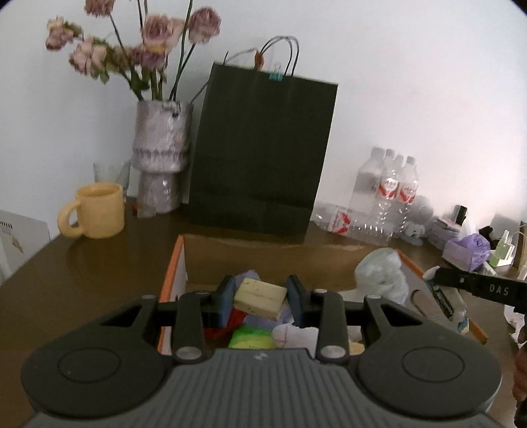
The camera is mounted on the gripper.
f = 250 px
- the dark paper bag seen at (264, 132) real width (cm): 25.1
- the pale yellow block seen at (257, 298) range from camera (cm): 13.5
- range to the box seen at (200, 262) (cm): 31.1
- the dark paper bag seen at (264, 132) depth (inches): 17.8
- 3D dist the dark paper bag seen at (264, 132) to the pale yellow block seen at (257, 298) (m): 0.383
